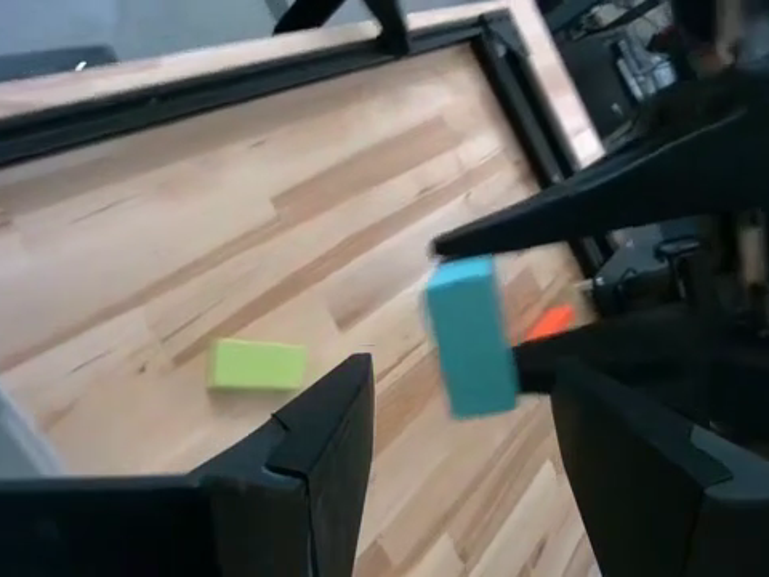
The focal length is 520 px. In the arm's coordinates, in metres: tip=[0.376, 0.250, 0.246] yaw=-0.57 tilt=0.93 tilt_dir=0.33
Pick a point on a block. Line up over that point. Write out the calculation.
Block: at (473, 335)
Going straight down, the gripper lands at: (479, 383)
Error right in the picture ≈ -0.005 m
Error up in the picture ≈ 0.009 m
Picture right, in the arm's axes = (cos(yaw), sin(yaw)) = (cos(-0.57), sin(-0.57)) = (0.842, -0.540)
Picture up, in the arm's axes = (-sin(yaw), cos(yaw)) = (0.540, 0.842)
Move = error right * picture right + error up * picture up = -0.005 * (0.842, -0.540) + 0.009 * (0.540, 0.842) = (0.001, 0.010) m
Goal = tip + move = (0.376, 0.250) + (0.001, 0.010) = (0.377, 0.260) m
Distance to move = sqrt(0.001^2 + 0.010^2) = 0.010 m
Lined up before moving (within 0.02 m)? 0.010 < 0.02, so yes
